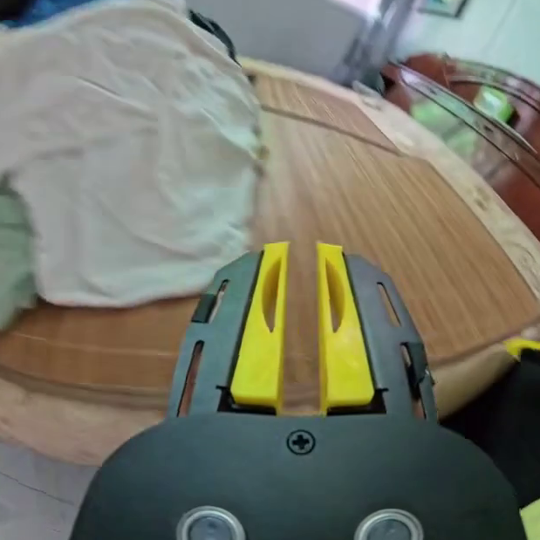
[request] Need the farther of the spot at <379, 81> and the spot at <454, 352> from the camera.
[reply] spot at <379, 81>
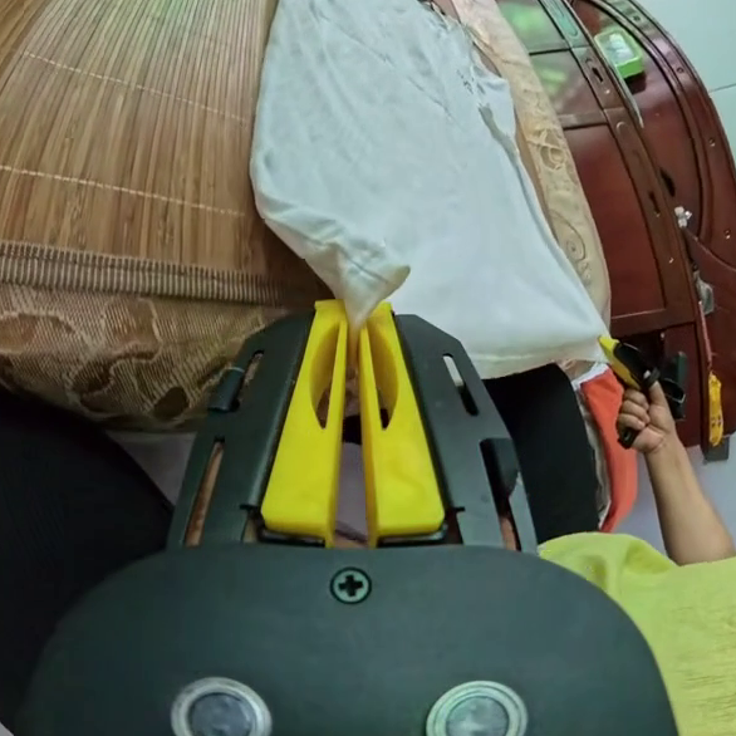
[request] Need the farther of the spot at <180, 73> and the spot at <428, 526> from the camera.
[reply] spot at <180, 73>
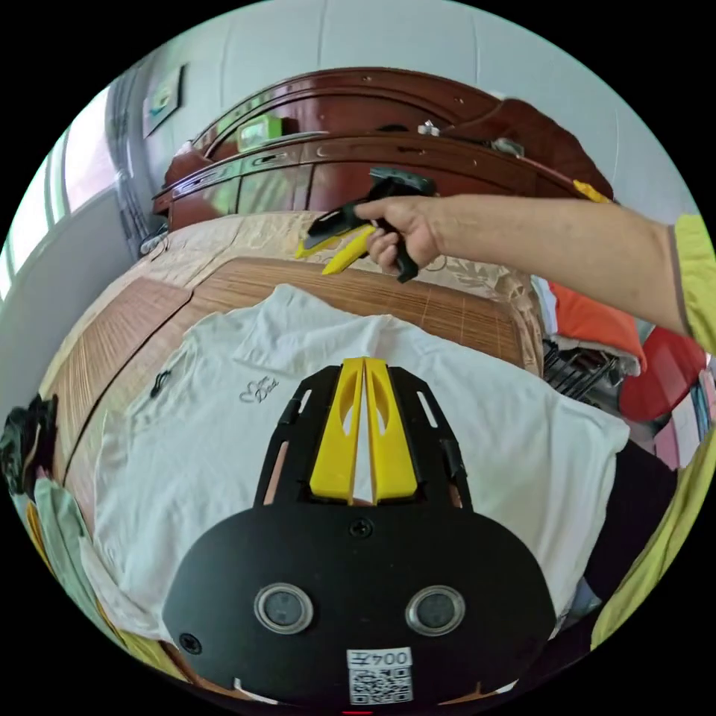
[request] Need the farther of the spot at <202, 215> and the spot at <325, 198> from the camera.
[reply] spot at <202, 215>
